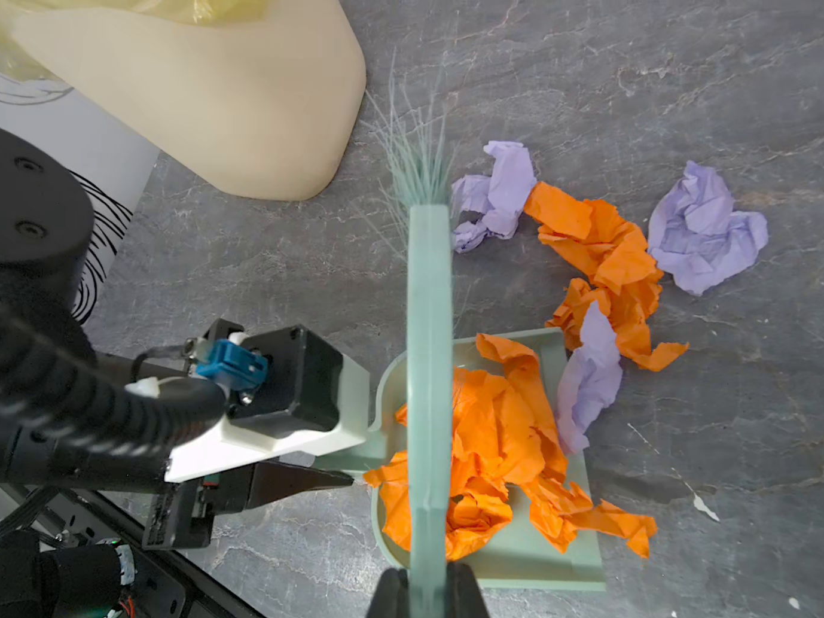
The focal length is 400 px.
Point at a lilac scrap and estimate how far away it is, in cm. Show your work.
Pixel: (706, 240)
Edge pixels: (664, 197), (742, 270)
Apparent size = sqrt((742 - 664)**2 + (270 - 197)**2) = 107 px
Actual size ~ 6.6 cm
Distance from the camera = focal length * actual size / apparent size = 400 * 6.6 / 107 = 24.7 cm
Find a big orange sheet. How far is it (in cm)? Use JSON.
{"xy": [506, 450], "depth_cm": 23.1}
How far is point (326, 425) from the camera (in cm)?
14.1
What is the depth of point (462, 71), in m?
0.389
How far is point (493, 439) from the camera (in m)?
0.235
